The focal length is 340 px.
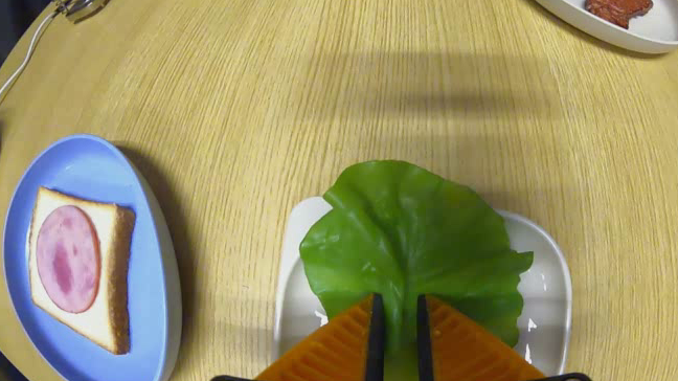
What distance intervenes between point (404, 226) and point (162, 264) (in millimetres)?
119

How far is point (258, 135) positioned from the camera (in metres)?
0.21

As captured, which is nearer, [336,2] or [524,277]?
[524,277]

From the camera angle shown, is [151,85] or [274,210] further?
[151,85]

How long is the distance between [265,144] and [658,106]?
0.28 metres

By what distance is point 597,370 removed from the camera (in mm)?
125

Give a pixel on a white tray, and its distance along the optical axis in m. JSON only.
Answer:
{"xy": [549, 275], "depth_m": 0.142}

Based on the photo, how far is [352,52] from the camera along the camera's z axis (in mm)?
217

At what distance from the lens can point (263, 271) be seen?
0.588 feet

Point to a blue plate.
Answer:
[89,176]

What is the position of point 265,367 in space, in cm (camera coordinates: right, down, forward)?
(-4.5, 11.0, 16.1)

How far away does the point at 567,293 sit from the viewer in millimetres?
136

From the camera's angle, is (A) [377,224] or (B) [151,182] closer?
(A) [377,224]

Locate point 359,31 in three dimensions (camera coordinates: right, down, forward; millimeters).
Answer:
(11, -130, 223)

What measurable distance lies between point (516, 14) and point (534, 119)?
114 millimetres

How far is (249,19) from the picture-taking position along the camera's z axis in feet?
0.82

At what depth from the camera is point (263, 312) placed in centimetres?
17.2

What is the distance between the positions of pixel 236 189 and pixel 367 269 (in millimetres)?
99

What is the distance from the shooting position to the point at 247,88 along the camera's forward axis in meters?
0.22
